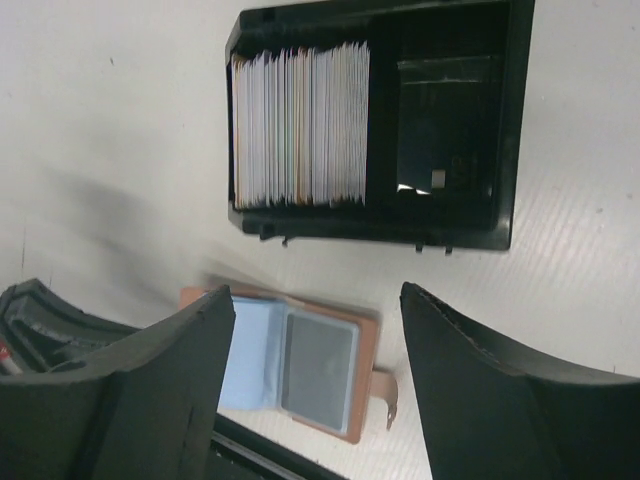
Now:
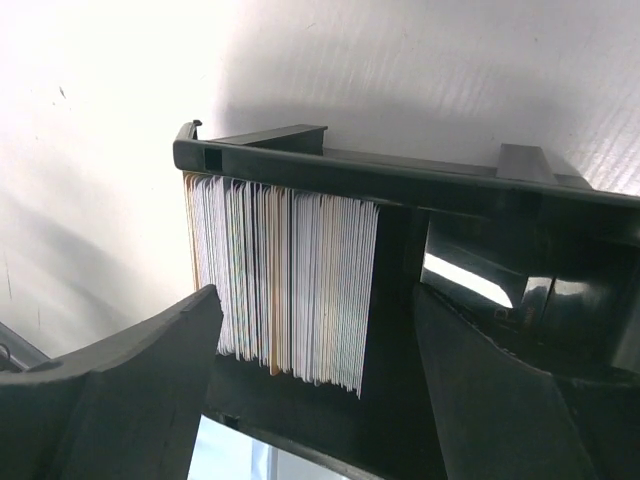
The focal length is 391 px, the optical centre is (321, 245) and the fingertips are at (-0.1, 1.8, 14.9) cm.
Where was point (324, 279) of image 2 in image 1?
[335, 113]
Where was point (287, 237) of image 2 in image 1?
[309, 88]
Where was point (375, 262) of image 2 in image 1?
[369, 85]
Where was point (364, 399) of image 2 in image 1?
[370, 199]
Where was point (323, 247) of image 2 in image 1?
[334, 87]
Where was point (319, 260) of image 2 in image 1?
[331, 98]
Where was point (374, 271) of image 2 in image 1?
[369, 92]
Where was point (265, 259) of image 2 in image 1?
[292, 110]
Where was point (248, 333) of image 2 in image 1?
[277, 174]
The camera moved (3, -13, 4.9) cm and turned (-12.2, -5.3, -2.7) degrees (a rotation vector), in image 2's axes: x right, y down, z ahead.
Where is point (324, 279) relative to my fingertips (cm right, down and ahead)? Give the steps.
Same point in image 1: (335, 113)
Lens distortion: small
With the camera's turn undone = (335, 113) rotated by (12.2, 5.3, 2.7) degrees = (384, 11)
Shift in y = 11 - 279 = -268 px
Pixels from centre = 11 - 245 = -234 px
Depth = (focal length * move down - pixels from centre * move ahead) / shift = (391 * (-13) - (-234) * 4.9) / (-268) = (-5083 - (-1146.6)) / (-268) = -3936.4 / (-268) = 14.7 cm
Right of the camera = (x - centre x) * depth / focal length = (324 - 321) * 14.7 / 391 = 0.1 cm
Down from the camera = (y - centre y) * depth / focal length = (279 - 245) * 14.7 / 391 = 1.3 cm
From the fingertips = (right, down, depth) - fingertips = (0.1, 1.3, 14.7) - (-0.1, 1.8, 14.9) = (0.2, -0.5, -0.2) cm
Between the fingers? yes
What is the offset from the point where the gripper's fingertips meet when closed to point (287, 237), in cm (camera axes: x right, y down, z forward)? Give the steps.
Same point in image 1: (309, 88)
Lens distortion: small
With the camera's turn undone = (309, 88) rotated by (12.2, 5.3, 2.7) degrees = (357, -20)
Shift in y = -20 - 237 = -257 px
Pixels from centre = -20 - 245 = -265 px
Depth = (focal length * move down - pixels from centre * move ahead) / shift = (391 * (-13) - (-265) * 4.9) / (-257) = (-5083 - (-1298.5)) / (-257) = -3784.5 / (-257) = 14.7 cm
Right of the camera = (x - centre x) * depth / focal length = (287 - 321) * 14.7 / 391 = -1.3 cm
Down from the camera = (y - centre y) * depth / focal length = (237 - 245) * 14.7 / 391 = -0.3 cm
From the fingertips = (right, down, depth) - fingertips = (-1.3, -0.3, 14.7) - (-0.1, 1.8, 14.9) = (-1.2, -2.1, -0.2) cm
Between the fingers? maybe
